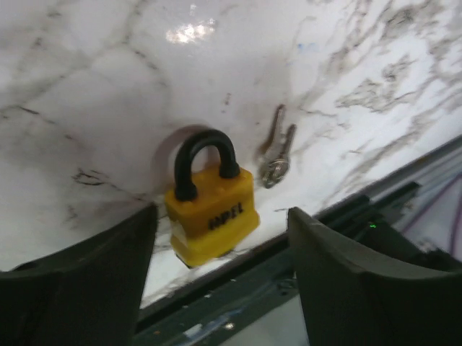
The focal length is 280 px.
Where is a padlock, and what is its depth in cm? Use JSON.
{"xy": [211, 207], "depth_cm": 13.2}
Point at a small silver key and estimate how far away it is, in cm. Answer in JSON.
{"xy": [278, 167], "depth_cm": 18.1}
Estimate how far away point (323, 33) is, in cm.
14.1
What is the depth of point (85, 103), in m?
0.102
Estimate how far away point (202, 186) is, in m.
0.138
